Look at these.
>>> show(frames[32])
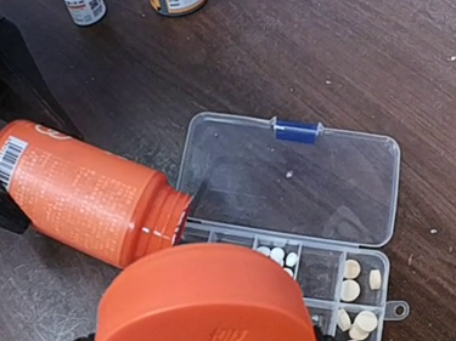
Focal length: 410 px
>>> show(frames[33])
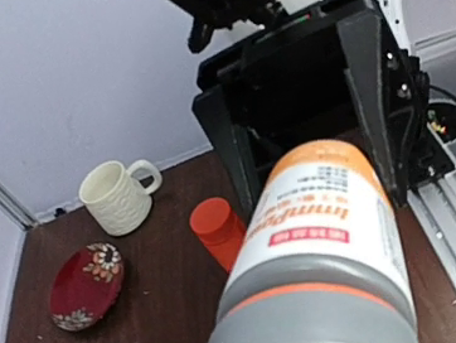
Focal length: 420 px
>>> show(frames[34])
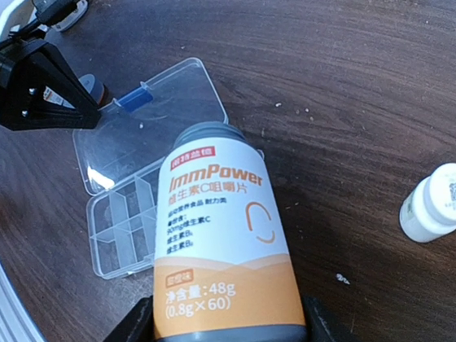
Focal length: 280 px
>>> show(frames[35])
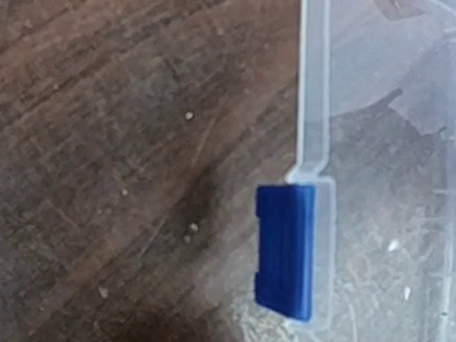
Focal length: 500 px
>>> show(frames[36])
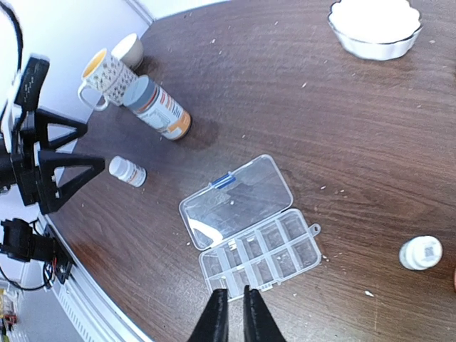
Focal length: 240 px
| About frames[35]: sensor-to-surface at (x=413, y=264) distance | 125 millimeters |
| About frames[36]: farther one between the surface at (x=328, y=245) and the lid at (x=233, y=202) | The lid at (x=233, y=202) |
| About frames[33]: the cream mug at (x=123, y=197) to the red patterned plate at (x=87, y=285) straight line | 154 millimeters |
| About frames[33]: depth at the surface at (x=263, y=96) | 210 millimeters |
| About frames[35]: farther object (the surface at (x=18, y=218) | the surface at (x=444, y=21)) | The surface at (x=444, y=21) |
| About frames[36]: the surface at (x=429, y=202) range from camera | 190 millimeters |
